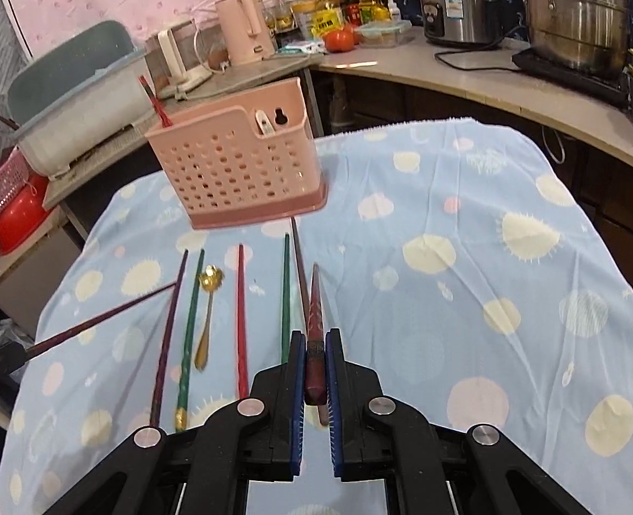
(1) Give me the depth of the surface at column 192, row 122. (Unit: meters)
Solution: 0.316
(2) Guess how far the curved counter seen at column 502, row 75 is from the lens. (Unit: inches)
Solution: 22.3
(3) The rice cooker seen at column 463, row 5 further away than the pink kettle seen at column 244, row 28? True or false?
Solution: False
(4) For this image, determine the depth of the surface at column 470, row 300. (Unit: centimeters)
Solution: 26.0
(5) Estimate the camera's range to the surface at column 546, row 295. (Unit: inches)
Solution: 9.4
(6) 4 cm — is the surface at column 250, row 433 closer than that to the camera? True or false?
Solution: False
